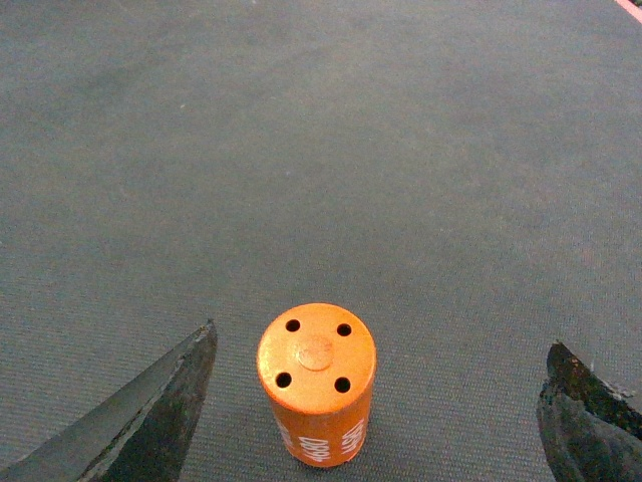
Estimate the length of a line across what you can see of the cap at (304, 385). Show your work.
Real span ≈ 3.9 cm
Opposite edges: (262, 385), (372, 385)
Span in pixels = 372 - 262 = 110 px
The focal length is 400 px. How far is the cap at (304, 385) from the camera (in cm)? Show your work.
Depth = focal length × real span / span in pixels = 400 × 3.9 / 110 = 14.2 cm
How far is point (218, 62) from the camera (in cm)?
56.1
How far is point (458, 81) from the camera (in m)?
0.51
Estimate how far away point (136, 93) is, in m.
0.49
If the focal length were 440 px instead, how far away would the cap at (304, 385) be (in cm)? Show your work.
Depth = focal length × real span / span in pixels = 440 × 3.9 / 110 = 15.6 cm
